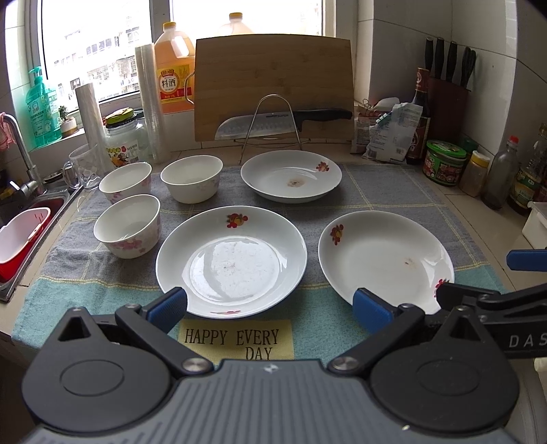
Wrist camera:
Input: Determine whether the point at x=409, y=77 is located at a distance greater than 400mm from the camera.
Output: Yep
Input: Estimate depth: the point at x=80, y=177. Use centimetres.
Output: 46.8cm
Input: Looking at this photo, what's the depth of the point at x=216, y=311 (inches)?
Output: 9.8in
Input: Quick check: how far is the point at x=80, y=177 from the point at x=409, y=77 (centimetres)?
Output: 85.4cm
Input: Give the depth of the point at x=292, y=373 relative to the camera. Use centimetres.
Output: 5.7cm
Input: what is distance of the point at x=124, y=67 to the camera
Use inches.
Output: 22.7in
